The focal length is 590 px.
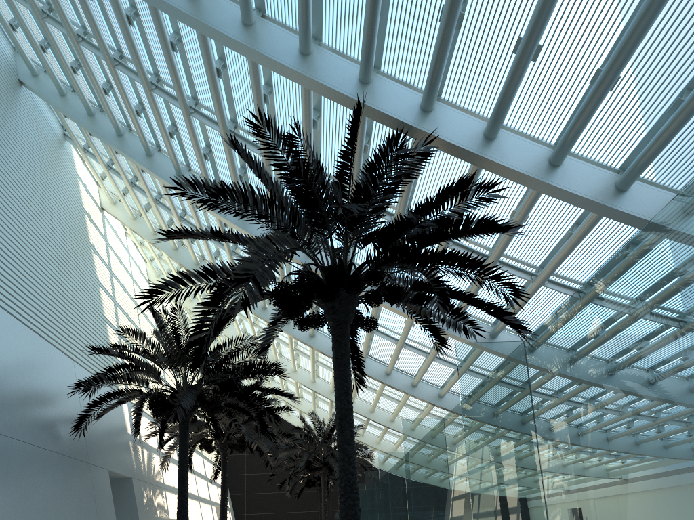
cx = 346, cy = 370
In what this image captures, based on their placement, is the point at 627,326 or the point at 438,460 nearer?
the point at 627,326

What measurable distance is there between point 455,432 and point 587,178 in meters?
4.20

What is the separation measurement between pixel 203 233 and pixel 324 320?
6.78 feet

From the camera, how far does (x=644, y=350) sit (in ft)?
9.01

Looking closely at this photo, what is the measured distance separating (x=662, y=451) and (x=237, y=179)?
1192 cm

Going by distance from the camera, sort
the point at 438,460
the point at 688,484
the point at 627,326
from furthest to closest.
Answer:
the point at 438,460, the point at 627,326, the point at 688,484

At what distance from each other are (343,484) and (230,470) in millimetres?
31158

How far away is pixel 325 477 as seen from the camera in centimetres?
2598

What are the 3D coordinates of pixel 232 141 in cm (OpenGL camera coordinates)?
(-145, 291, -752)

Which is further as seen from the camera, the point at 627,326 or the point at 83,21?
the point at 83,21

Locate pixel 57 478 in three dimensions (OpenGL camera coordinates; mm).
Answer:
(-5619, -2111, -11487)

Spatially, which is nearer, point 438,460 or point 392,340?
point 438,460

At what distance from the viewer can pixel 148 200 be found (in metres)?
19.3

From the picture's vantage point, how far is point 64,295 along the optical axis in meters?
14.6

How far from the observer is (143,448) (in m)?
18.5

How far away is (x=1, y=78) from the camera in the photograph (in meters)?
13.9

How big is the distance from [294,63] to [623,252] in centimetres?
691

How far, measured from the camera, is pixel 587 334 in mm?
3308

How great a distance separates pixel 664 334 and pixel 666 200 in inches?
257

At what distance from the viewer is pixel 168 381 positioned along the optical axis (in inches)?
1006

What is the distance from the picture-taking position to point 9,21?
1386 cm

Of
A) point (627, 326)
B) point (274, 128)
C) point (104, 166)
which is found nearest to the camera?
point (627, 326)

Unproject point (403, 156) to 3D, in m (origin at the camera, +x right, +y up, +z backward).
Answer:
(0.60, 2.26, -6.27)
